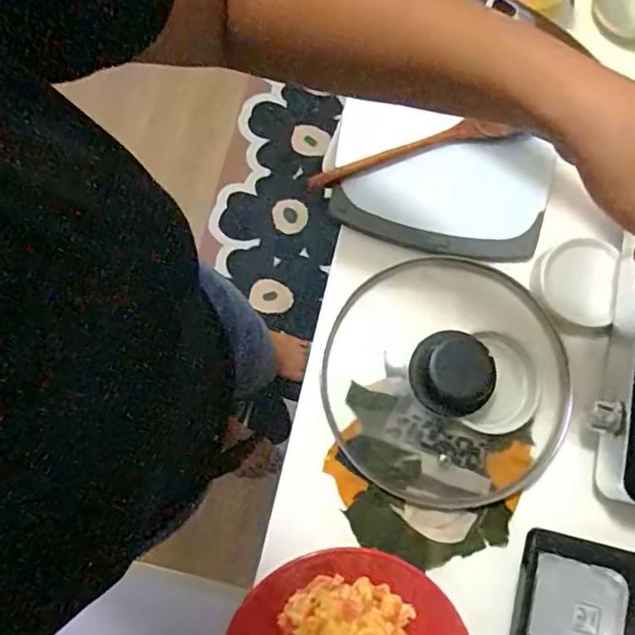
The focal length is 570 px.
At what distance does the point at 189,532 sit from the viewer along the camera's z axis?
122.0 centimetres

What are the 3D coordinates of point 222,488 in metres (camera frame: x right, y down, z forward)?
(-0.210, 0.377, 1.269)

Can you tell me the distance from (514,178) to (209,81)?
46.51 inches

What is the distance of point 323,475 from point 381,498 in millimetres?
50

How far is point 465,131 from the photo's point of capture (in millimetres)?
526

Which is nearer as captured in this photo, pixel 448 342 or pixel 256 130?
pixel 448 342

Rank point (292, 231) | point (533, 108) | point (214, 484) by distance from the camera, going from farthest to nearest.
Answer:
1. point (292, 231)
2. point (214, 484)
3. point (533, 108)

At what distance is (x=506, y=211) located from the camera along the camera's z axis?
501mm

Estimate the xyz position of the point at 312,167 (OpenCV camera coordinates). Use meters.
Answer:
(-0.014, -0.388, 1.485)

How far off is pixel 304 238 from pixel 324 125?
0.303m

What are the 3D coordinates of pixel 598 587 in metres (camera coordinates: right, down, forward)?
(0.195, 0.188, 0.400)

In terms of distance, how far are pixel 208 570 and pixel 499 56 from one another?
3.979 ft

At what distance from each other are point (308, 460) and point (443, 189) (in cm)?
26.2

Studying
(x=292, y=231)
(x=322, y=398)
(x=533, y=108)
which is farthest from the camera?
(x=292, y=231)

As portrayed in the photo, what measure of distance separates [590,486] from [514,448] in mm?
69

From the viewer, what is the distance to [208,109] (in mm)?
1484

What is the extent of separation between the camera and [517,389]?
470 millimetres

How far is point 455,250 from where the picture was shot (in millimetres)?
501

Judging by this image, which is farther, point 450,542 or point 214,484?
point 214,484

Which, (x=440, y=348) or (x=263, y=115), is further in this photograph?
(x=263, y=115)

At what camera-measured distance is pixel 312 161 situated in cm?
148.1

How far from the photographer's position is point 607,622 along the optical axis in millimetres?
395

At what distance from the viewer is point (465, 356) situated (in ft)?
1.408
